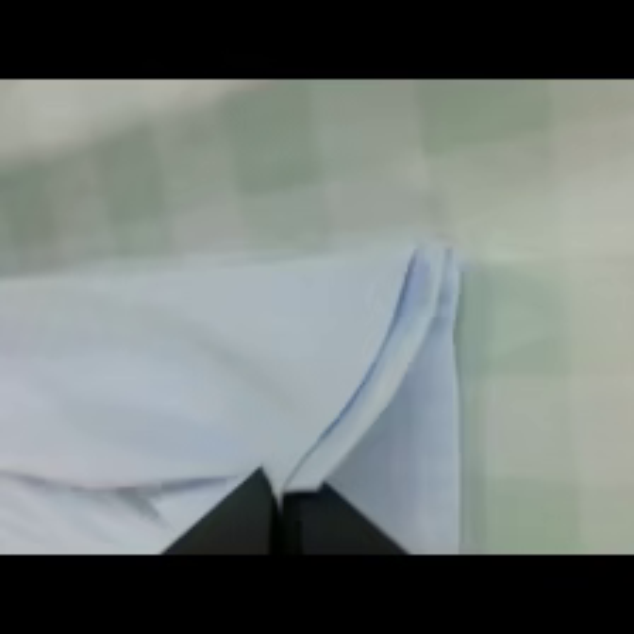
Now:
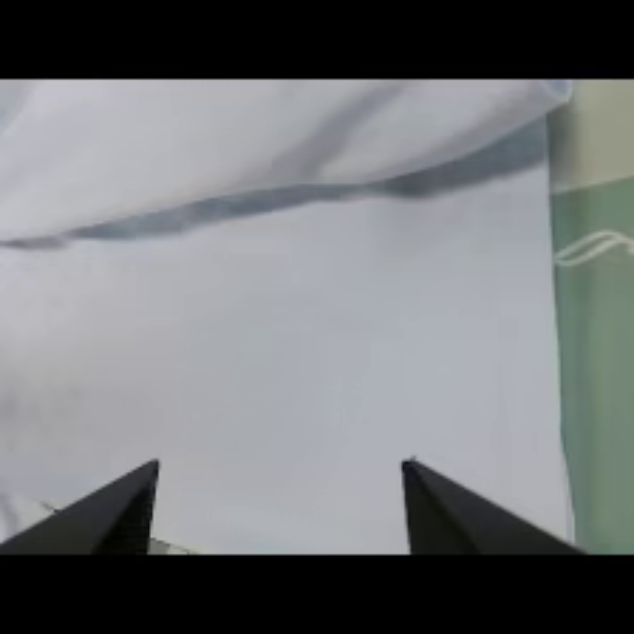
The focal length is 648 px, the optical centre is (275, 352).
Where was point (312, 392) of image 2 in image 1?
out of view
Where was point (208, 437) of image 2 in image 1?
out of view
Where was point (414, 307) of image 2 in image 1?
out of view
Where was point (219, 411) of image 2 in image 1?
out of view
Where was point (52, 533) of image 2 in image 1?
on the gripper
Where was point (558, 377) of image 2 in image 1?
out of view
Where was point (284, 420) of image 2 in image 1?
out of view
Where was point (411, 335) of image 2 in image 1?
out of view
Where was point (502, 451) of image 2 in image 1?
out of view
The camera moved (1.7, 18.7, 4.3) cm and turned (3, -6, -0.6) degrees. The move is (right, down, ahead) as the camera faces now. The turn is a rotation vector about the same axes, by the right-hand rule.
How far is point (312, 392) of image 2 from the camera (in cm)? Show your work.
Same point in image 1: out of view, so can't triangulate
Depth ≈ 31.1 cm
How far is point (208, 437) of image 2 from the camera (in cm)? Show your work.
Same point in image 1: out of view, so can't triangulate
Depth ≈ 36.9 cm
